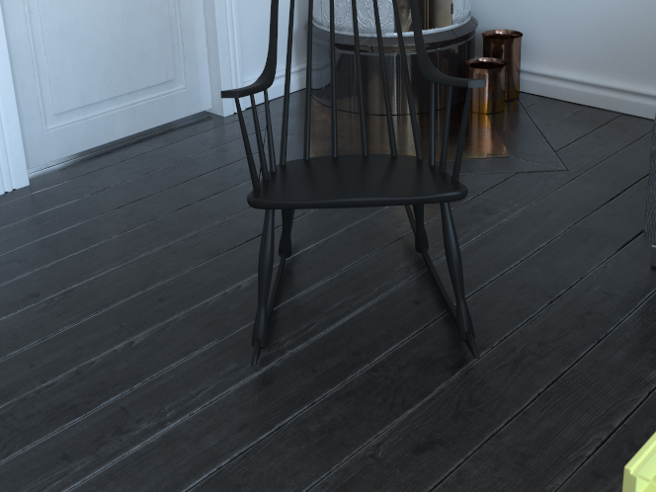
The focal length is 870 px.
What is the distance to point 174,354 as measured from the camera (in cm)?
219

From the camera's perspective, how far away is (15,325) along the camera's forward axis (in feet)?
7.62

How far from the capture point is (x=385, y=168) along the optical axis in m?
2.27

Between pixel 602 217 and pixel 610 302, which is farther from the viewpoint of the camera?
pixel 602 217

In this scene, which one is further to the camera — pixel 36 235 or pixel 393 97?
pixel 393 97

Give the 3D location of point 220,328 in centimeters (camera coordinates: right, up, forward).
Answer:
(-28, -21, 228)

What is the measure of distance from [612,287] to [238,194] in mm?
1257

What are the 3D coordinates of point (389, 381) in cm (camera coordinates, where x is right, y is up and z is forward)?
(14, -30, 207)

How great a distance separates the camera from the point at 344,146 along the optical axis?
3.35 meters

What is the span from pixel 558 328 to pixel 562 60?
181cm

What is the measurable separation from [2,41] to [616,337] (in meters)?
2.14

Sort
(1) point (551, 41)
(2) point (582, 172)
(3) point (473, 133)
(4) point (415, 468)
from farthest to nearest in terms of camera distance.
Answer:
(1) point (551, 41), (3) point (473, 133), (2) point (582, 172), (4) point (415, 468)

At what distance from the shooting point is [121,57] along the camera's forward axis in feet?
10.9

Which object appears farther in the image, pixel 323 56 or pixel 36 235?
pixel 323 56

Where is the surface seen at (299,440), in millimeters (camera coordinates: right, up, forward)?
(-60, -398, 1906)

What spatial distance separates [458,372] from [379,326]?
0.26 metres

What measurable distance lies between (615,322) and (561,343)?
0.17 metres

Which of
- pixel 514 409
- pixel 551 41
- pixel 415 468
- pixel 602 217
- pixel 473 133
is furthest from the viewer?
pixel 551 41

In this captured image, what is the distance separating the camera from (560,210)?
2807mm

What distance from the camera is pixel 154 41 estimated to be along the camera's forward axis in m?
3.42

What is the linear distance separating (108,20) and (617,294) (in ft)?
6.81

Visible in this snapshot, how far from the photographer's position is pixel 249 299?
94.4 inches

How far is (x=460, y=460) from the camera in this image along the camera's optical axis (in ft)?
6.03
